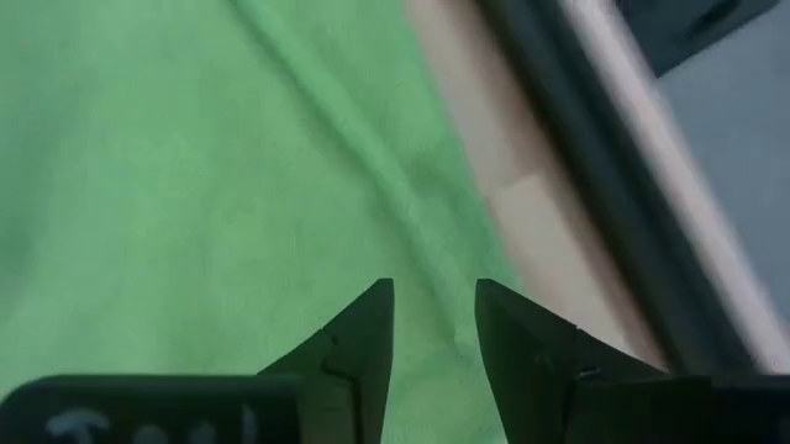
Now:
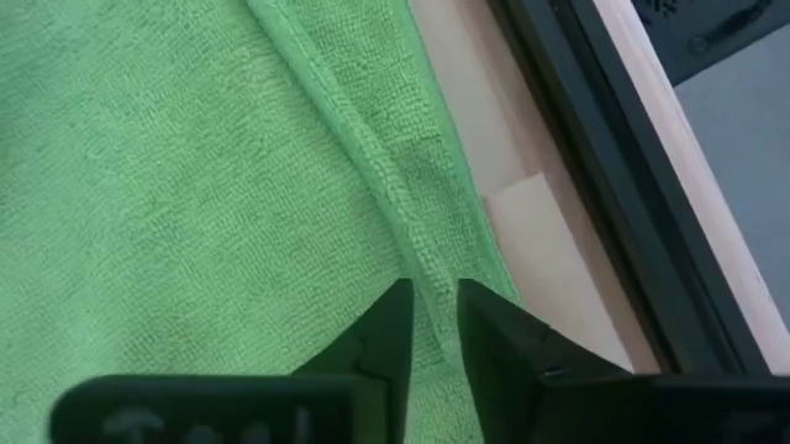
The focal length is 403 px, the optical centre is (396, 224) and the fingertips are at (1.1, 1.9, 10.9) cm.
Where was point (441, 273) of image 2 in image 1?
[452, 272]
